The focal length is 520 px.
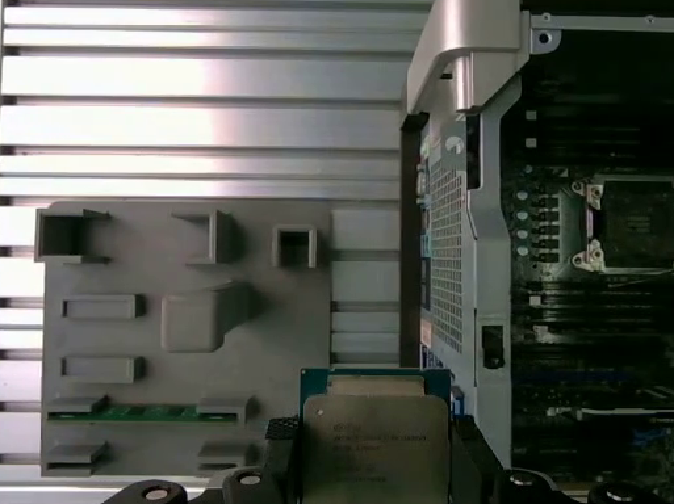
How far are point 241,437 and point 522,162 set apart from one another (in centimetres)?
29.7

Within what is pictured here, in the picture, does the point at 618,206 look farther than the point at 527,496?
Yes

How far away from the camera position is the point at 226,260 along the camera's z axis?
39.4cm

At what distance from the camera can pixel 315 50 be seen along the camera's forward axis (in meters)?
0.409

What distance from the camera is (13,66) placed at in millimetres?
409

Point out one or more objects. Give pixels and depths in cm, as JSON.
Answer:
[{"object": "cpu", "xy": [376, 474], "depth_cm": 15.2}]

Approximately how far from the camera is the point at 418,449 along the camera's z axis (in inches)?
5.96

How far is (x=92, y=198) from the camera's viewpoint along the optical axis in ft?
1.338

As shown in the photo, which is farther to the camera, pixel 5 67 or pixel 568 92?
pixel 5 67

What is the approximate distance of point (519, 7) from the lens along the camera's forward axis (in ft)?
0.780

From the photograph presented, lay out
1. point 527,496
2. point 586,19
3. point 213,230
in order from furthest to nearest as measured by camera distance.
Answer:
1. point 213,230
2. point 586,19
3. point 527,496

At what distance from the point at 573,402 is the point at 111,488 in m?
0.341

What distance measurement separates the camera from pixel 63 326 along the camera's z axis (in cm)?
39.7

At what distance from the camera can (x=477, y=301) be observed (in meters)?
0.238

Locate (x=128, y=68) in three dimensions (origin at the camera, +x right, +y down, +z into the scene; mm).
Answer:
(-166, -146, 409)

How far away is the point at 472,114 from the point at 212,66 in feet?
0.789

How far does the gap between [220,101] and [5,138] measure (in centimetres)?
17.2

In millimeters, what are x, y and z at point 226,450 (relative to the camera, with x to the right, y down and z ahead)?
(-81, 146, 388)
